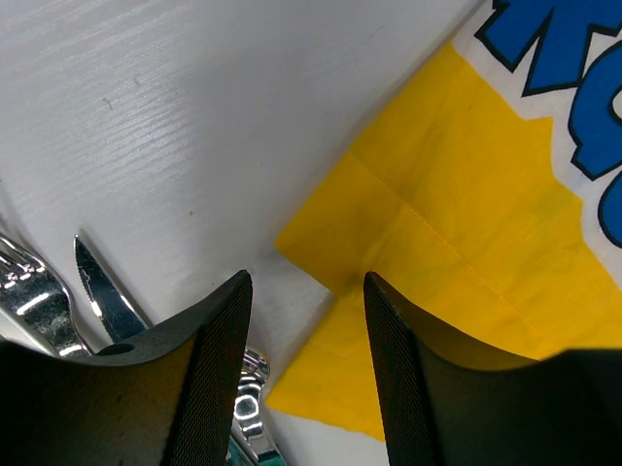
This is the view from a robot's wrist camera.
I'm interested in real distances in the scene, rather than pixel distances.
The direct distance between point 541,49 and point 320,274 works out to 11.1 centimetres.
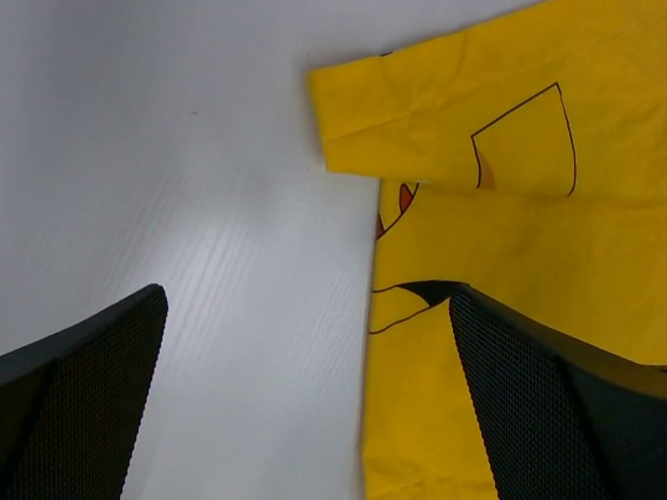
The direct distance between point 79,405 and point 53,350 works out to 1.2 centimetres.
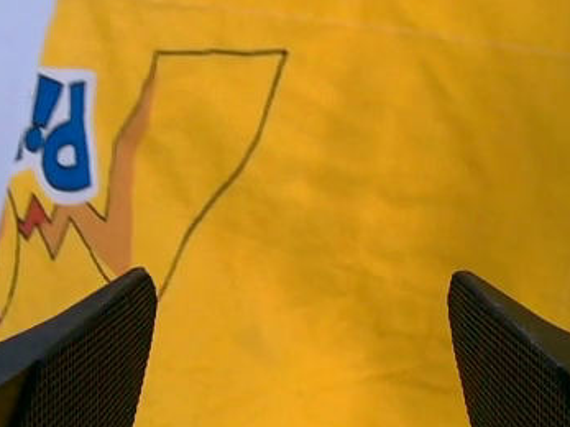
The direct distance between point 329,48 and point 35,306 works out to 24.0 centimetres.
